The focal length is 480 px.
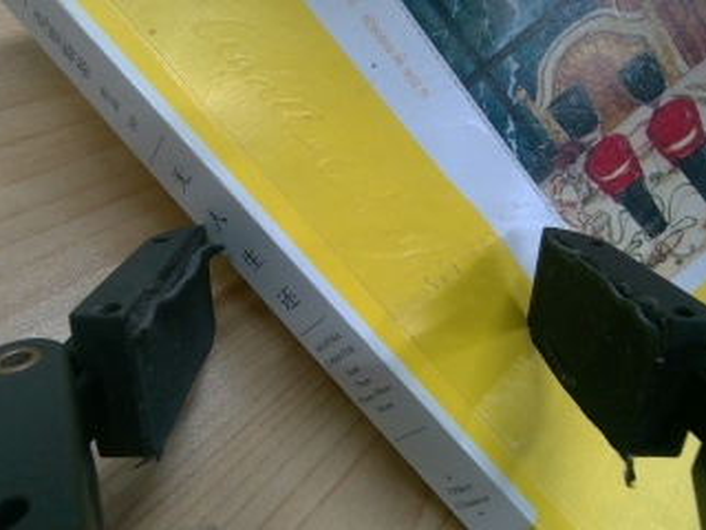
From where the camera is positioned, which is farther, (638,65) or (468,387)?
(638,65)

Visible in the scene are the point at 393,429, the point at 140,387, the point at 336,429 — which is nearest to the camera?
the point at 140,387

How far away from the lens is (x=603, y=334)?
7.8 centimetres

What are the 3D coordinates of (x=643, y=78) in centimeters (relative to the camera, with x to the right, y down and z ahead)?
(7.2, -4.6, 12.0)

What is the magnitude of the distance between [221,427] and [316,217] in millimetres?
48

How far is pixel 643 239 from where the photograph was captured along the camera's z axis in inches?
5.04

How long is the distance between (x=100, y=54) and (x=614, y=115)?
11.9 centimetres

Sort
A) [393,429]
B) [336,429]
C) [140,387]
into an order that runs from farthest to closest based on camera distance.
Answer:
[336,429] > [393,429] > [140,387]

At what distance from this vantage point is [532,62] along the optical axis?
123 millimetres

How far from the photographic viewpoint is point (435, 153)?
0.389ft

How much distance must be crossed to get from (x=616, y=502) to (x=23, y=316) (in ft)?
0.411

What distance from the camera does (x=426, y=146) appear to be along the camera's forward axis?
0.118m

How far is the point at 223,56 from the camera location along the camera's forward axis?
0.102 meters

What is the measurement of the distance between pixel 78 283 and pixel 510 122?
0.114m

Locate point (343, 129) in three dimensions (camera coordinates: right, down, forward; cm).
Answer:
(-0.2, -3.1, 10.8)

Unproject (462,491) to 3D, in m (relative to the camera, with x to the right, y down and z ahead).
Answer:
(0.020, 0.042, 0.088)

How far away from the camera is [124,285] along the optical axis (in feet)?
0.216

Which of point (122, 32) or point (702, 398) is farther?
point (122, 32)

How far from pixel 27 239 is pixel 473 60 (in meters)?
0.116

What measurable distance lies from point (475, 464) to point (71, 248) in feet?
0.314

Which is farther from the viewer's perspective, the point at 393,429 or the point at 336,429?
the point at 336,429

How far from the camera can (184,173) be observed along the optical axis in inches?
3.43

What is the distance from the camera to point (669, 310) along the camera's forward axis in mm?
68
